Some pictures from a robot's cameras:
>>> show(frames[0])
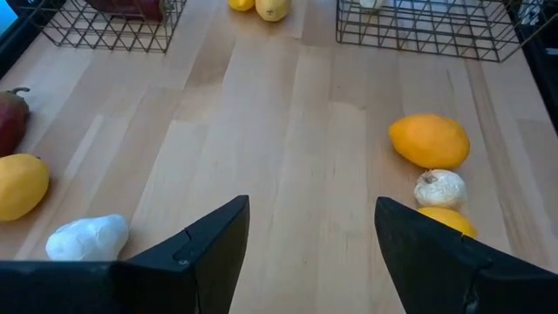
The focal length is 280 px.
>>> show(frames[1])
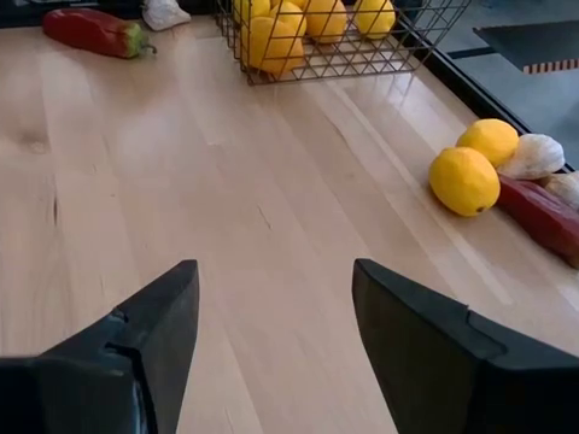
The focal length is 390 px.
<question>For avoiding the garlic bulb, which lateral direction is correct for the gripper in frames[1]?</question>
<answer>left</answer>
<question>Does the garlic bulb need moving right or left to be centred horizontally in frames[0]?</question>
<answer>right</answer>
